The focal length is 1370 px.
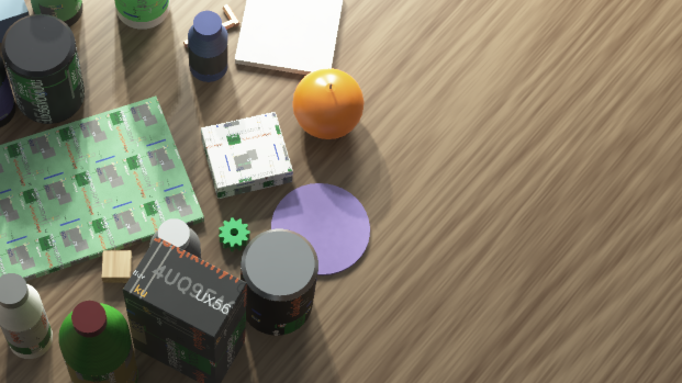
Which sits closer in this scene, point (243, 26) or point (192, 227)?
point (192, 227)

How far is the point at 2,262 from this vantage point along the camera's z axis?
1387mm

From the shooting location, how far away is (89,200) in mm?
1423

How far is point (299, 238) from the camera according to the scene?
51.76 inches

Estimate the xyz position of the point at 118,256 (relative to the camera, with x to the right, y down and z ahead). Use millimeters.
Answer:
(-227, 66, 1394)

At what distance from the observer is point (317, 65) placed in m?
1.512

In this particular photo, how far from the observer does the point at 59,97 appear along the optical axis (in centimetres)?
141.9

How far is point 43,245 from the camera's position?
4.588 feet

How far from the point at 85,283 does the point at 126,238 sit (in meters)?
0.062

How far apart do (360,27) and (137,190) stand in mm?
319

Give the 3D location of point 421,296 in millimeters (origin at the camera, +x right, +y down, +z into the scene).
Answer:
(83, 109, 1417)

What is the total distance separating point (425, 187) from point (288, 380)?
26.1cm

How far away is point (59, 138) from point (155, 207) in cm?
13.0

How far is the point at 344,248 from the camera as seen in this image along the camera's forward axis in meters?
1.429

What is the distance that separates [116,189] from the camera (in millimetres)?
1430
